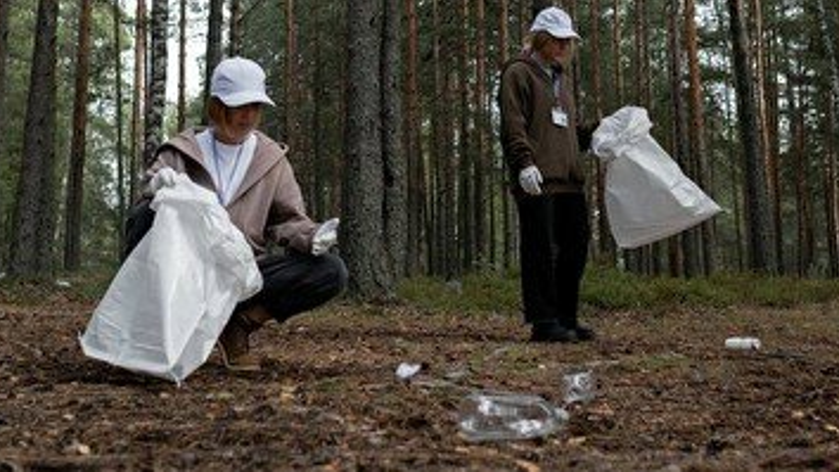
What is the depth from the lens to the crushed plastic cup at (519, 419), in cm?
316.4
